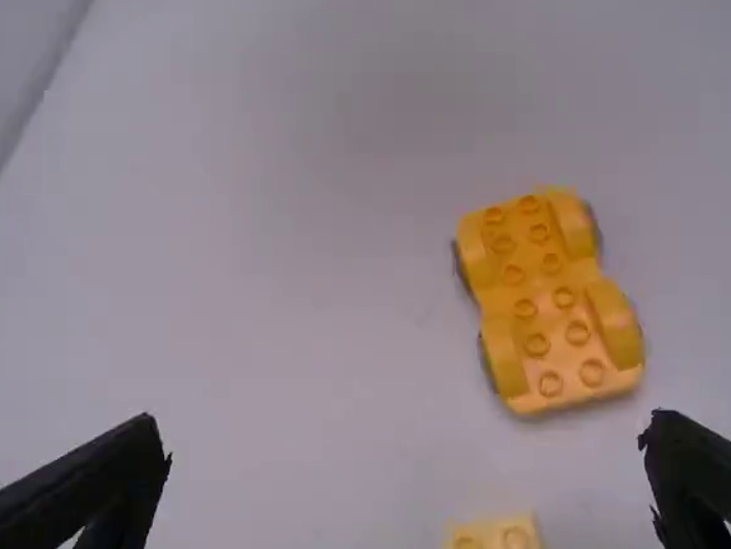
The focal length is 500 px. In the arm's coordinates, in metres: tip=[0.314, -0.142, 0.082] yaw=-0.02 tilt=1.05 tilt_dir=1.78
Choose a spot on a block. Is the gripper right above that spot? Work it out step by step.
Block: pixel (496, 543)
Going straight down, the gripper lands at: (519, 503)
Gap right in the picture ≈ -0.006 m
Gap up in the picture ≈ -0.014 m
Picture right, in the arm's axes = (cos(yaw), sin(yaw)) = (cos(-0.02), sin(-0.02)) = (1.000, -0.020)
Picture up, in the arm's axes = (-sin(yaw), cos(yaw)) = (0.020, 1.000)
Move = gap right · picture right + gap up · picture up = -0.006 · (1.000, -0.020) + (-0.014) · (0.020, 1.000) = (-0.006, -0.014) m
Target = tip + move = (0.314, -0.142) + (-0.006, -0.014) = (0.308, -0.156) m
Length of the move = √((-0.006)² + (-0.014)²) = 0.015 m
Lined up (within 0.02 m)? 0.015 < 0.02, so yes
